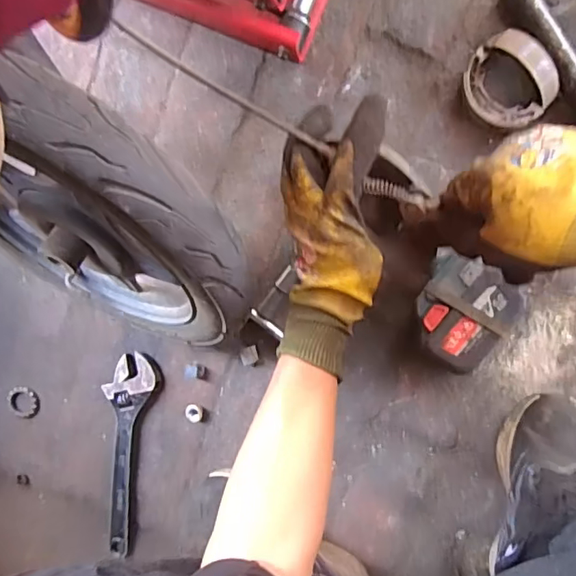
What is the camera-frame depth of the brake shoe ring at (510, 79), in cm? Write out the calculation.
Opposite edges: (510, 28), (510, 132)
Real size across the view ~ 11.4 cm
Size in pixels = 132 - 28 = 104 px
Focal length ~ 530 px
Distance from the camera = focal length * real size / size in pixels = 530 * 11.4 / 104 = 58.1 cm
